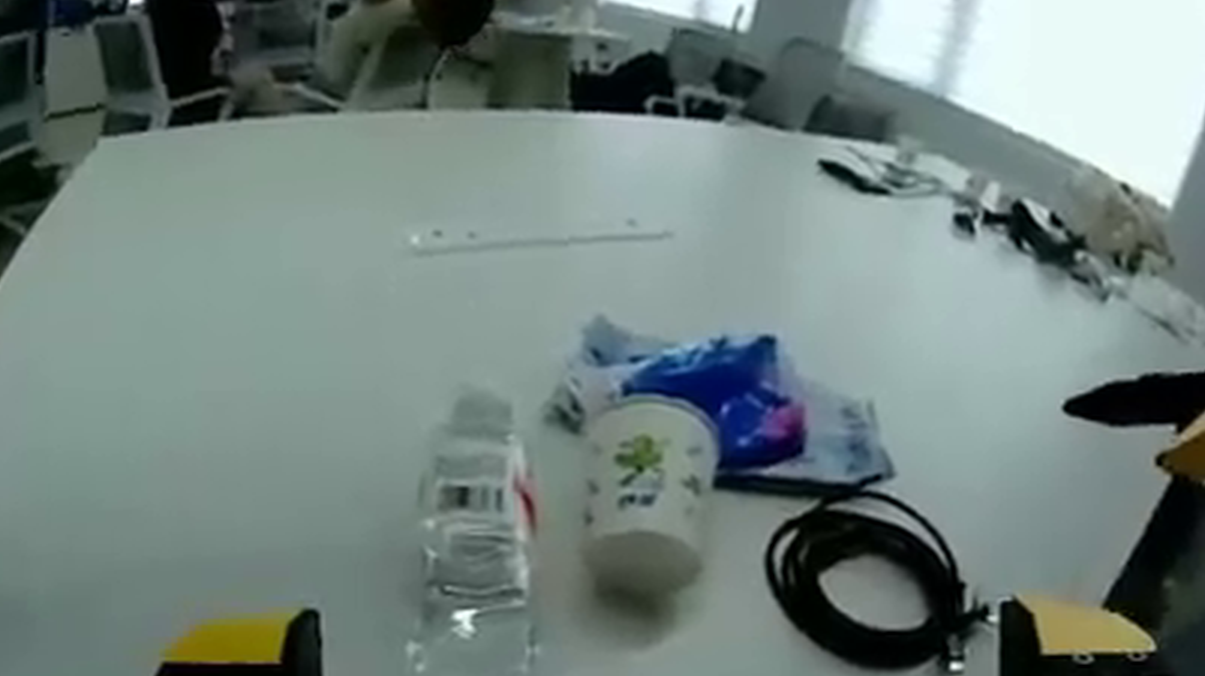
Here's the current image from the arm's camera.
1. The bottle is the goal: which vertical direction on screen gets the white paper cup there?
down
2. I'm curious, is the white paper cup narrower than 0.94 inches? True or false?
false
